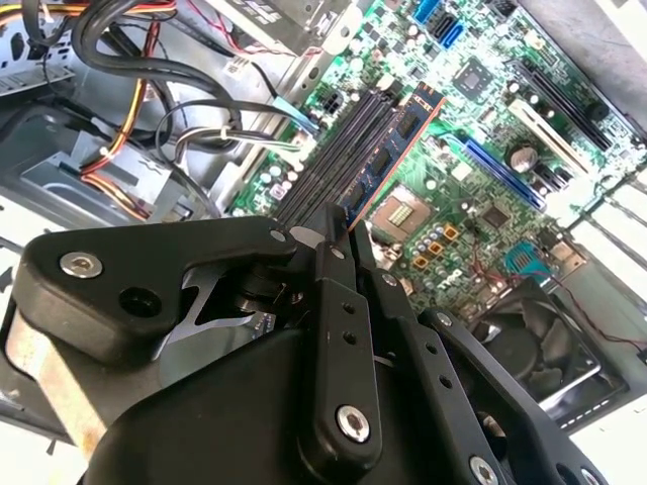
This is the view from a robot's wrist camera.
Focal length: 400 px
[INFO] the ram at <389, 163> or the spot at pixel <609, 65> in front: the ram at <389, 163>
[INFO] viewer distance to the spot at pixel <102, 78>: 28.9 cm
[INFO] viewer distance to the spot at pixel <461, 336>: 11.1 cm
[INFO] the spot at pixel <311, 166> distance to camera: 31.0 cm
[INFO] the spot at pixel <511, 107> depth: 29.1 cm
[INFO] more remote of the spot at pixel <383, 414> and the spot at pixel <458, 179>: the spot at pixel <458, 179>
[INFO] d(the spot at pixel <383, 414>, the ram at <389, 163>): 10.1 cm
